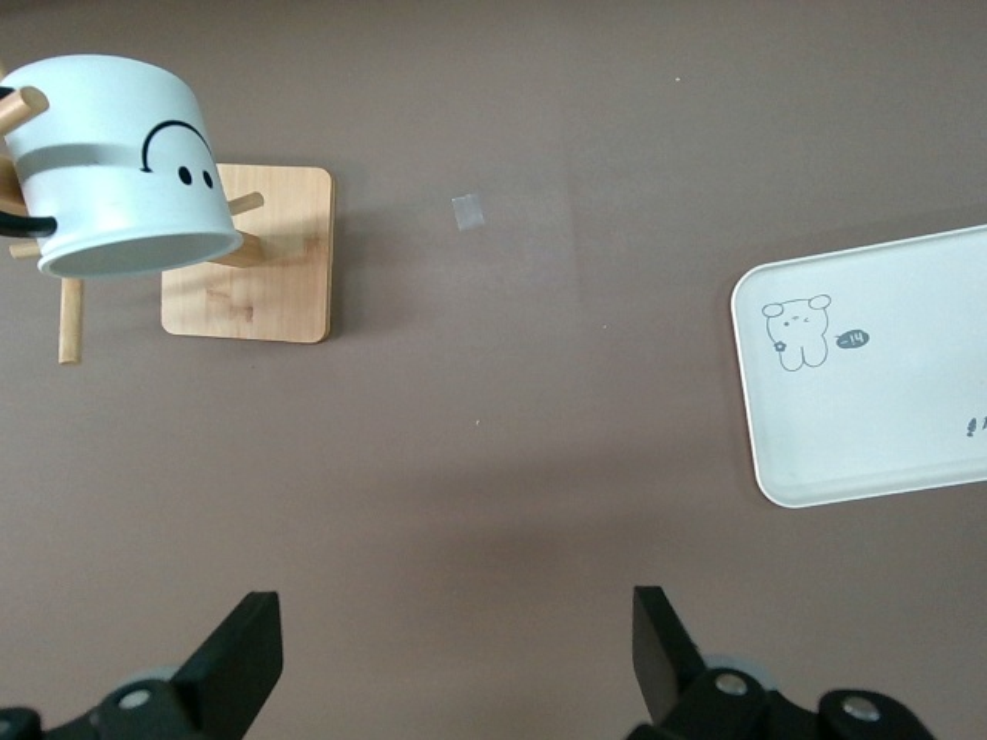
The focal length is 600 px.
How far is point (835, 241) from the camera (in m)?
0.522
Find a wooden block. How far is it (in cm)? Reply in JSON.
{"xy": [275, 301], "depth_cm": 55.6}
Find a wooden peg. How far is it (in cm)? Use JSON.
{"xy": [28, 100], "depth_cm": 22.3}
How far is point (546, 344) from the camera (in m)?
0.547
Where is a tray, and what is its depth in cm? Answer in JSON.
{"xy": [861, 343], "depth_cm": 52.4}
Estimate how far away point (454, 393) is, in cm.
55.7
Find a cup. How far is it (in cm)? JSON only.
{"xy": [114, 165], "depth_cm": 27.1}
